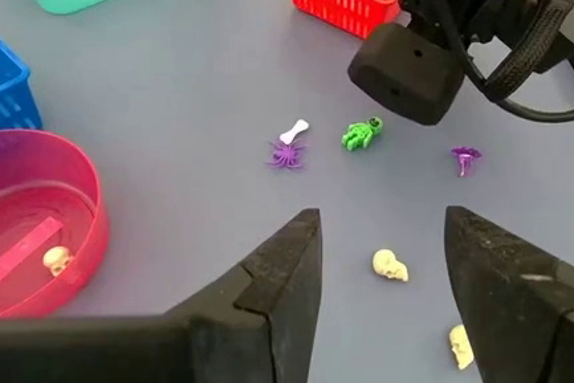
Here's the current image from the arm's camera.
From the camera's view, is it false that the white bone seen at (297, 127) is to the left of the gripper? Answer: no
Suppose the purple spider seen at (289, 154) and the cream skull seen at (390, 267) trade spots. Would the purple spider seen at (289, 154) then be the one farther right in the image? Answer: yes
If the image were mistakenly rotated 180 degrees, which side of centre would the cream skull seen at (390, 267) land on, left or right? Answer: left
In pixel coordinates with the origin at the top-left and y increasing downward, which has the smaller y value: the white bone seen at (297, 127) or the cream skull seen at (390, 267)? Answer: the white bone
